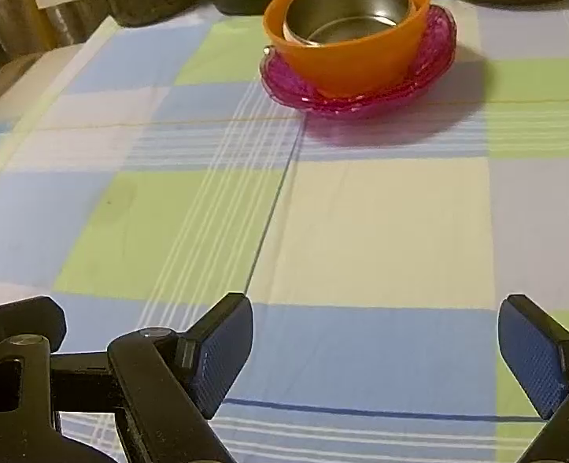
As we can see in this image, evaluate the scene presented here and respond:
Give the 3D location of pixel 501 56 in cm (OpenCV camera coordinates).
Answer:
(21.5, -17.3, 53.9)

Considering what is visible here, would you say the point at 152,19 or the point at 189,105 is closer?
the point at 189,105

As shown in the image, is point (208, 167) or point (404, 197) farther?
point (208, 167)

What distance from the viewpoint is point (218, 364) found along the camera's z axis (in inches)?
4.34

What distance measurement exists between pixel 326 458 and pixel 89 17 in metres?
2.099

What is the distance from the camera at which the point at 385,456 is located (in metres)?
0.306

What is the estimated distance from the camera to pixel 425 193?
439mm

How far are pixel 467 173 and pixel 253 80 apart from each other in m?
0.283

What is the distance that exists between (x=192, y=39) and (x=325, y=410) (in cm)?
55.4

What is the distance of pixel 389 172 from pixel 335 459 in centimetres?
24.0

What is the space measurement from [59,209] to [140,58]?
27.9 centimetres

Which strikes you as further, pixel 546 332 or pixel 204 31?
pixel 204 31

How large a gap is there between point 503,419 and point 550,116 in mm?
280

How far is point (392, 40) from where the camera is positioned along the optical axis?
44.8cm

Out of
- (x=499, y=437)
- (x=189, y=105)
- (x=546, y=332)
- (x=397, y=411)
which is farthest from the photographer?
(x=189, y=105)

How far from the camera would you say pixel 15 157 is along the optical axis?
64.8 cm

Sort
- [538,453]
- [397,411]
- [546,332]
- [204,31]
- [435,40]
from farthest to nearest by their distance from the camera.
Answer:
1. [204,31]
2. [435,40]
3. [397,411]
4. [546,332]
5. [538,453]

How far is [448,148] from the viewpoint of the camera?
0.467 m

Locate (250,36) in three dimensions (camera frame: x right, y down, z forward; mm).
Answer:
(-46, -240, 706)

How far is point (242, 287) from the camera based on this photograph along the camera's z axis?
0.428 m

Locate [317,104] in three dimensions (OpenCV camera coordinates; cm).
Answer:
(2.7, -10.5, 48.0)

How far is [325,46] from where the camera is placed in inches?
17.74

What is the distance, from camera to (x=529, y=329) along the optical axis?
0.353ft
